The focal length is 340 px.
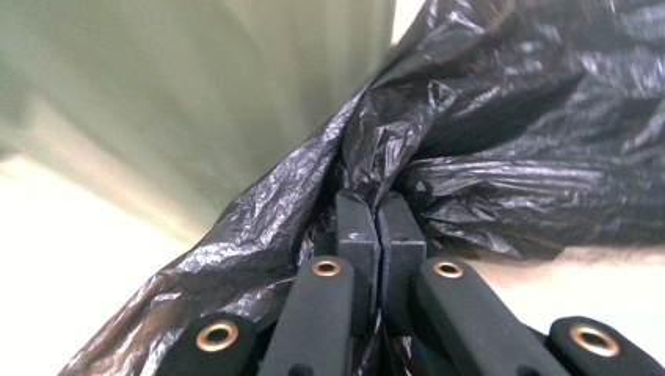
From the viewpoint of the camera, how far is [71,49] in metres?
0.214

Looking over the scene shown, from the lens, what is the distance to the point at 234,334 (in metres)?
0.057

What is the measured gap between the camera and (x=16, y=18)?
0.202m

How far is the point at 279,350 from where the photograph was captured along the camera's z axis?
0.052 meters

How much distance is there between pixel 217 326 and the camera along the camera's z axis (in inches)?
2.31

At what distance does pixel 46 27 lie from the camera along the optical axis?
20.7 centimetres

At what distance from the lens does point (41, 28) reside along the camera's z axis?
0.207 meters

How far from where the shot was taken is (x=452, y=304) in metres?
0.061

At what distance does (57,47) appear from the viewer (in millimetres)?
213
